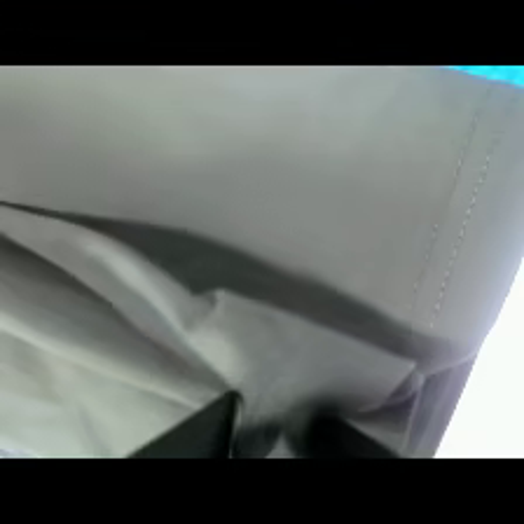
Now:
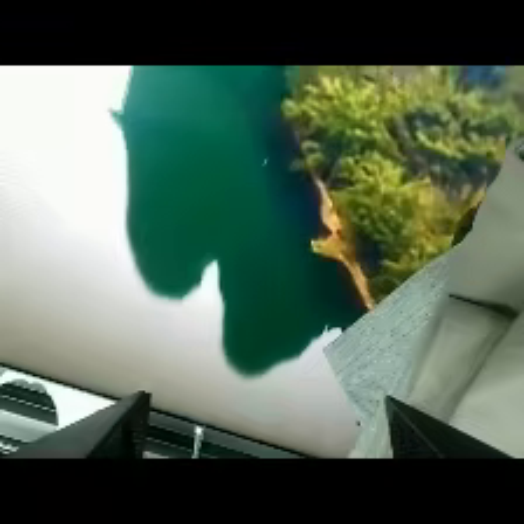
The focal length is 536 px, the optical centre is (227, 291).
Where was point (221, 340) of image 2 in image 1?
out of view
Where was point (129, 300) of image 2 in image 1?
out of view
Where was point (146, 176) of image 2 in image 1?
out of view
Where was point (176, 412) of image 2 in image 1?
out of view
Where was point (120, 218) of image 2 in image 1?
out of view
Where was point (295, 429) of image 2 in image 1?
out of view
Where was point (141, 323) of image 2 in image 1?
out of view
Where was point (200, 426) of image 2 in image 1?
out of view
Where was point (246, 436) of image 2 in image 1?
out of view
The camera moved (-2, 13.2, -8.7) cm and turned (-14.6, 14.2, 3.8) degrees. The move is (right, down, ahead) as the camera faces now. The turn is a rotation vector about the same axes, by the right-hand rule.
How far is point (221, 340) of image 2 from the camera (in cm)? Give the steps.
In image 1: out of view, so can't triangulate
Estimated depth ≈ 39.3 cm
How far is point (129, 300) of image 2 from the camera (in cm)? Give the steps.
In image 1: out of view, so can't triangulate
Estimated depth ≈ 38.2 cm
